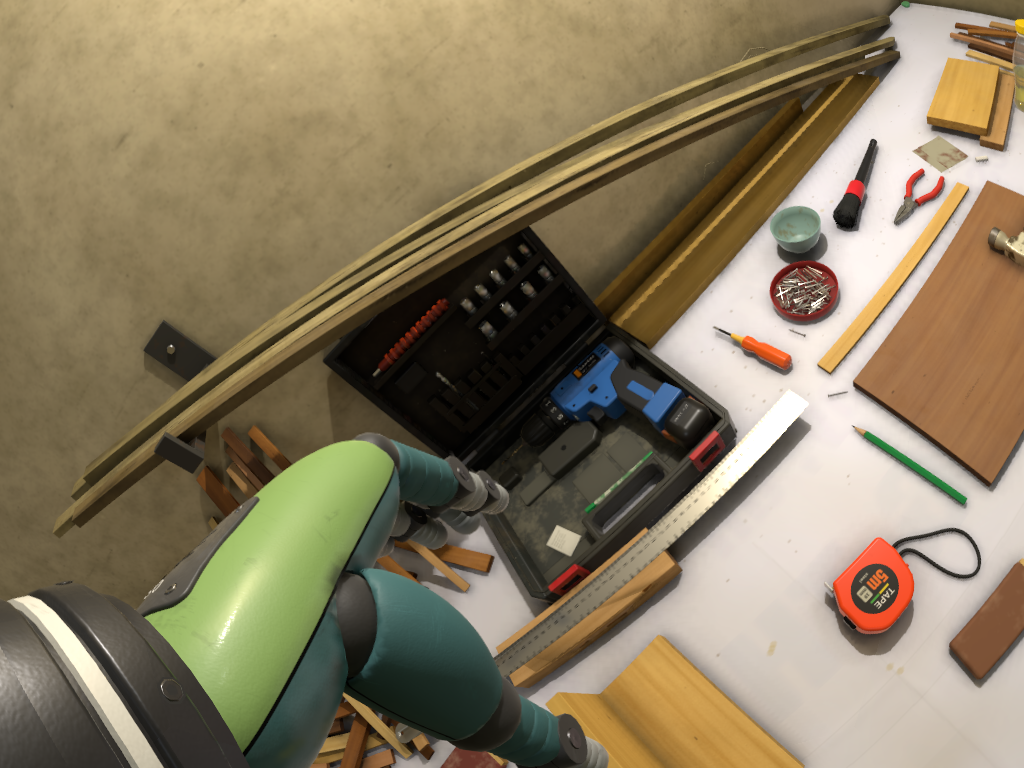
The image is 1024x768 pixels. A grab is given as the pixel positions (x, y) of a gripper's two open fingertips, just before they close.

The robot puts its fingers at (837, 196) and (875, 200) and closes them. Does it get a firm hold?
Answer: Yes

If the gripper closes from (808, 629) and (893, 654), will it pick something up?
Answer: No

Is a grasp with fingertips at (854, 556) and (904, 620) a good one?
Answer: Yes

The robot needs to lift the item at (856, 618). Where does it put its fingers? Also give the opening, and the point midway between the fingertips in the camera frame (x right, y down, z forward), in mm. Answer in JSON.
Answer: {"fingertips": [[830, 578], [912, 607]], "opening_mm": 90, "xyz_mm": [331, 193, 356]}

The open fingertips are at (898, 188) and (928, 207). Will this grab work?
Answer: Yes

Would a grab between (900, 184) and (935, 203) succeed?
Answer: Yes

